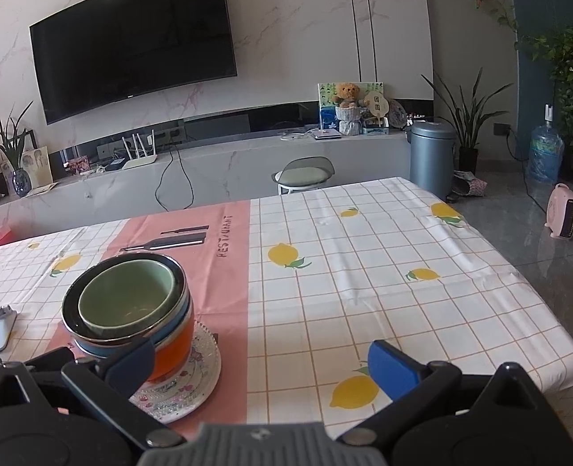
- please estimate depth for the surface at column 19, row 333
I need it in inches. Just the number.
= 14.2
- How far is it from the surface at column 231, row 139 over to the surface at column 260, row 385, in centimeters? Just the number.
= 164.8
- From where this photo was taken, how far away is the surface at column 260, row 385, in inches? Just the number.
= 11.4
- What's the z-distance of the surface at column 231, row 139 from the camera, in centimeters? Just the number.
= 177.4
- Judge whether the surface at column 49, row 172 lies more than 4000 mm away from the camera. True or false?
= false
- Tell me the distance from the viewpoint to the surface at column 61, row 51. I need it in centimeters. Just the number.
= 132.9
